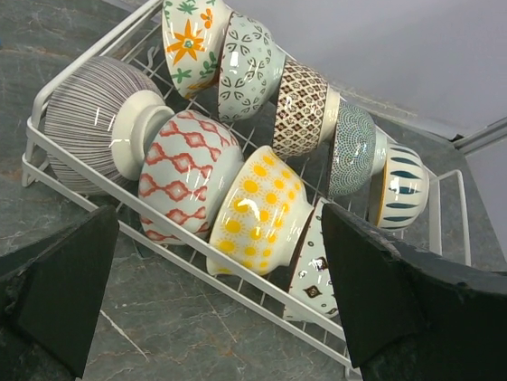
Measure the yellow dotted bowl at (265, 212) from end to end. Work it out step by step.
Physical size ~ 8.4 cm
Edge pixels: (240, 264), (288, 167)
Apparent size = sqrt((288 - 240)**2 + (264 - 167)**2) = 108 px
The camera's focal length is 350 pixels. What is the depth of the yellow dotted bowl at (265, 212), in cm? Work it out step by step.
Distance = focal length * physical size / apparent size = 350 * 8.4 / 108 = 27.2 cm
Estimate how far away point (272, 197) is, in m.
0.260
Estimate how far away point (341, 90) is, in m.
0.623
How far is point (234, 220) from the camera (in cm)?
25.2
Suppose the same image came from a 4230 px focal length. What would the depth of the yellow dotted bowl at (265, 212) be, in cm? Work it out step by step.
Distance = focal length * physical size / apparent size = 4230 * 8.4 / 108 = 329.0 cm
